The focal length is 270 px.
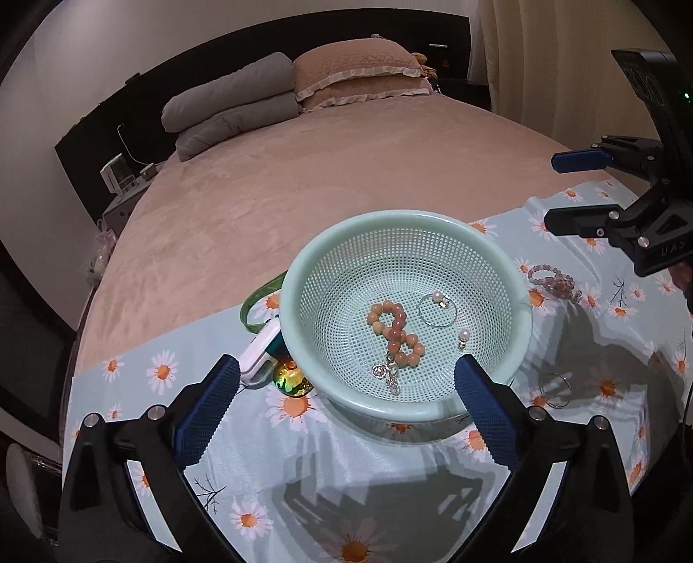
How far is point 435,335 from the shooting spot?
25.5 cm

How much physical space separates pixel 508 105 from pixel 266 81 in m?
1.356

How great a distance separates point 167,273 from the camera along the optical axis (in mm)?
408

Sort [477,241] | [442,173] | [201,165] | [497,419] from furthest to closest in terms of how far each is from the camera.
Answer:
[201,165]
[442,173]
[477,241]
[497,419]

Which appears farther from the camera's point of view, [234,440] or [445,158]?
[445,158]

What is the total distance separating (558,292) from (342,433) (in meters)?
0.308

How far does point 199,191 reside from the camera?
62.7 centimetres

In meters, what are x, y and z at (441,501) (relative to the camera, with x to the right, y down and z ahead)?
(0.078, 0.180, 0.152)

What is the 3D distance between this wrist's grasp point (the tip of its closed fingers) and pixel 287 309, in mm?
86

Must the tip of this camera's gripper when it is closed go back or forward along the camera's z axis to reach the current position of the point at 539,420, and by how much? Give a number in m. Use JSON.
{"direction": "back", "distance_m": 0.072}

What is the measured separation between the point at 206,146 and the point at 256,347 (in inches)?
43.65

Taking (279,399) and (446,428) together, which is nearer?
(446,428)

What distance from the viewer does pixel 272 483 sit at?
0.594 ft

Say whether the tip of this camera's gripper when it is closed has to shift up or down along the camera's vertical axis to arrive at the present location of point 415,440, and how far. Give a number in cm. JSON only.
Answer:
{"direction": "down", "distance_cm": 10.3}

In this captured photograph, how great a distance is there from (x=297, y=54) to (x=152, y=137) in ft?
3.163

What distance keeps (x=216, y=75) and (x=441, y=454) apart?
1721mm

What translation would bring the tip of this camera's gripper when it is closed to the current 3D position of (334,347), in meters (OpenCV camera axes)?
(-0.011, 0.030, 0.127)

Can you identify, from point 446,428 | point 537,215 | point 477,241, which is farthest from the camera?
point 537,215

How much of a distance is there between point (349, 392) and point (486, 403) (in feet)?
0.312

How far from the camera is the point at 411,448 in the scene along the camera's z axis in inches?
7.57

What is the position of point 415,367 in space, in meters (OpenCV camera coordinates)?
(0.065, 0.080, 0.235)

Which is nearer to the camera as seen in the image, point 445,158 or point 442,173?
point 442,173

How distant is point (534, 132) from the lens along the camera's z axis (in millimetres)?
665

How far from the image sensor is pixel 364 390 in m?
0.225

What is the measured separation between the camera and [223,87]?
0.827 meters

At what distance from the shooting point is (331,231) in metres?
0.258

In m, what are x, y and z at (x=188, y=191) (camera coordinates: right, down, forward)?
(-0.461, -0.266, 0.652)
